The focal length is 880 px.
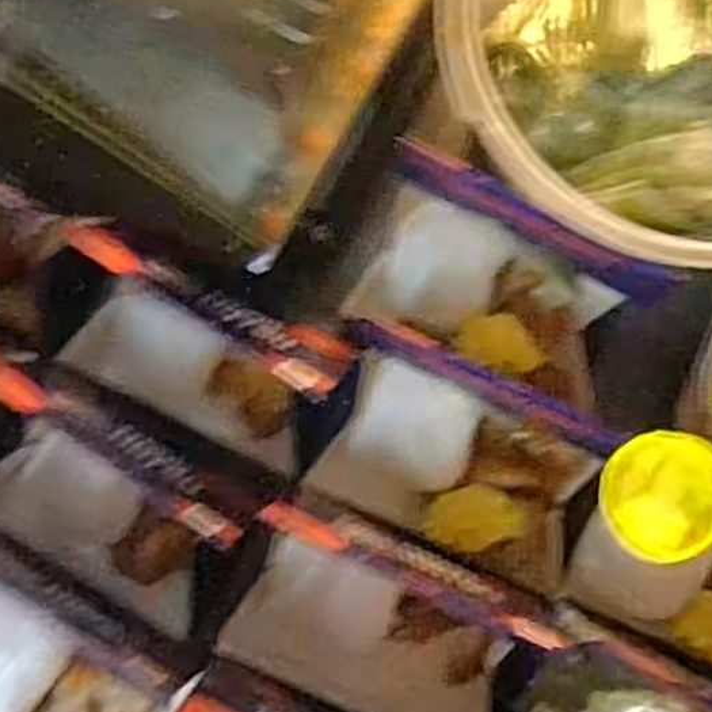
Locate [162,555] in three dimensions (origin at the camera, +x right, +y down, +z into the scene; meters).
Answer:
(-0.122, 0.122, 0.598)

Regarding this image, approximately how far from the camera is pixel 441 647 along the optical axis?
62.0cm

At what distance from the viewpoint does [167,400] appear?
2.077 ft

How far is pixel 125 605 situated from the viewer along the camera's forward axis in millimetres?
578

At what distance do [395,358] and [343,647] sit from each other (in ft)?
0.595

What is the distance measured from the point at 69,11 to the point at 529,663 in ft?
1.513

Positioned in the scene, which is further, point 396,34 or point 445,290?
point 445,290

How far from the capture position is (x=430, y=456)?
59.0cm

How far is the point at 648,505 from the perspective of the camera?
43.1 cm

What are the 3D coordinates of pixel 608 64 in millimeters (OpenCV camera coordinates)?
(151, -174, 496)

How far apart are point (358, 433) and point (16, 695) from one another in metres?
0.259

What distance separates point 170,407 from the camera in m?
0.636

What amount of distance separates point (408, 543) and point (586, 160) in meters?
0.248

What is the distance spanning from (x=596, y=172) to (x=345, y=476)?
267 mm

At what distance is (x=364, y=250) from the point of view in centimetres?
60.4

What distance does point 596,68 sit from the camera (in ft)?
1.630

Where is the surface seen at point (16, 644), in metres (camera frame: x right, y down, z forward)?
(-0.208, 0.172, 0.592)

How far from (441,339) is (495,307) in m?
0.053

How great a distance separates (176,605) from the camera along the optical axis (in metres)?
0.596
